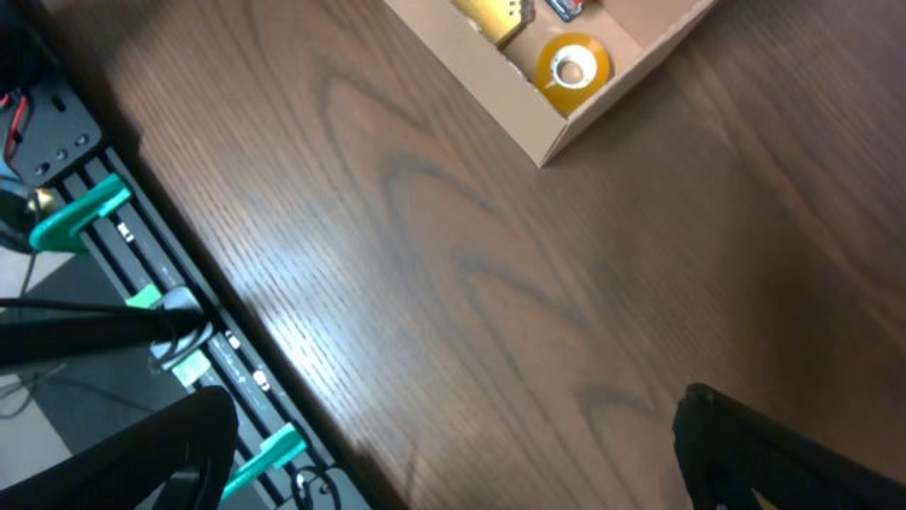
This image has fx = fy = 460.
Direction to move the gripper sideways, away from the tape roll located at (574,68): left.
To avoid the box located at (640,27), the gripper should sidestep left.
